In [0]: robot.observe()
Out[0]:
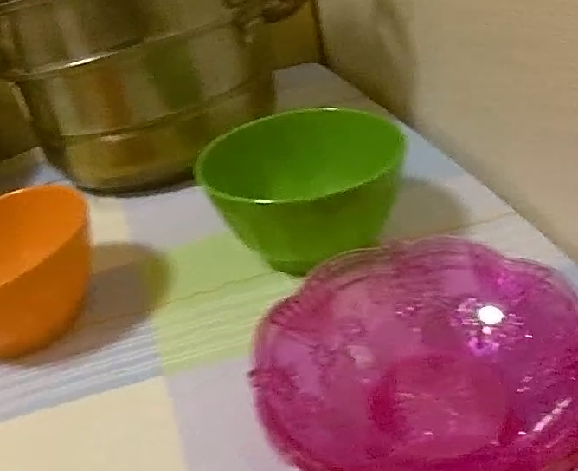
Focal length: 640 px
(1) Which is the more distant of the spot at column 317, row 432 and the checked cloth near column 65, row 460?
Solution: the checked cloth near column 65, row 460
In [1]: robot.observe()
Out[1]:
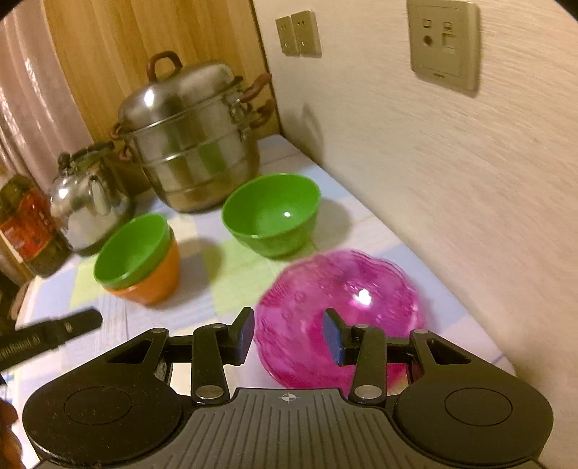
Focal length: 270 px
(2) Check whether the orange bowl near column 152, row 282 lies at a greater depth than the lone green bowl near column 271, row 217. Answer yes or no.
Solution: no
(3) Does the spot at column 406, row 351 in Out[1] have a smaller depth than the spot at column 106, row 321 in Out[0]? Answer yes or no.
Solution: yes
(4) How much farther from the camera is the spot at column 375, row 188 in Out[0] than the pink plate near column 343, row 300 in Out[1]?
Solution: 85 mm
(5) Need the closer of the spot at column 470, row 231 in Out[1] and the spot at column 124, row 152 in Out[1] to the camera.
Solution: the spot at column 470, row 231 in Out[1]
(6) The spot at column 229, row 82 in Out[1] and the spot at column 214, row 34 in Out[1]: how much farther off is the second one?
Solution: 77 mm
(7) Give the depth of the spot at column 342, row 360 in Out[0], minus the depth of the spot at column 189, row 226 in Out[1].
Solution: -175 mm
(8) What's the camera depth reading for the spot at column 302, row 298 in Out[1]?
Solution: 334 mm
